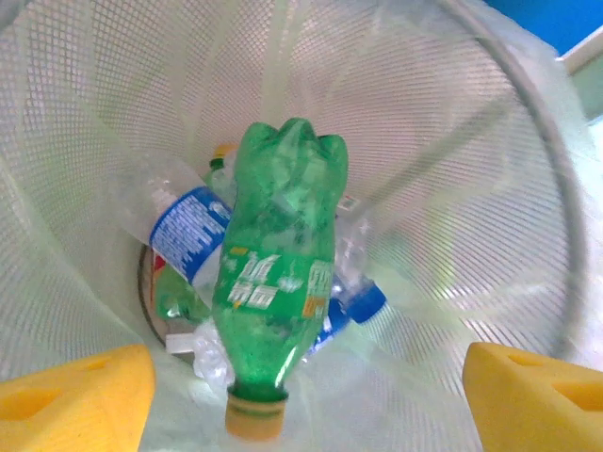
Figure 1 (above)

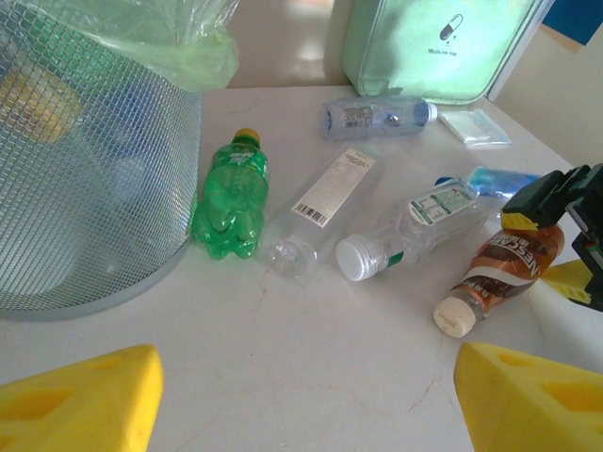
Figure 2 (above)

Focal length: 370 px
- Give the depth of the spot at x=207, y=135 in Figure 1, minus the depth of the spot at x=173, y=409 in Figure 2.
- 5 centimetres
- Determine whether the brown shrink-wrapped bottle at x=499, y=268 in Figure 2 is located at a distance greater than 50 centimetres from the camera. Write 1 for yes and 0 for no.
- 0
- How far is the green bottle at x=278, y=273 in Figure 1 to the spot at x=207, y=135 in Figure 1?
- roughly 18 centimetres
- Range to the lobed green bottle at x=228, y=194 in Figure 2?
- roughly 32 centimetres
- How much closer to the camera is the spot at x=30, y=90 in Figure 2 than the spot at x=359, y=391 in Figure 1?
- 8 centimetres
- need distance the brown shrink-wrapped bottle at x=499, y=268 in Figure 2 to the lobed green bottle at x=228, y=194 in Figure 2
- roughly 25 centimetres
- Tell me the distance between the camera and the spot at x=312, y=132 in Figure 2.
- roughly 51 centimetres
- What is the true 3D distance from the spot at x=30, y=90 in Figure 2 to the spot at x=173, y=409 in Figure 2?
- roughly 21 centimetres
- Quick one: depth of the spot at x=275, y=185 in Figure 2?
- roughly 42 centimetres
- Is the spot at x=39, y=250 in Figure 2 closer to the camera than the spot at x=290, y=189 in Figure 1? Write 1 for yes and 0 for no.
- 0
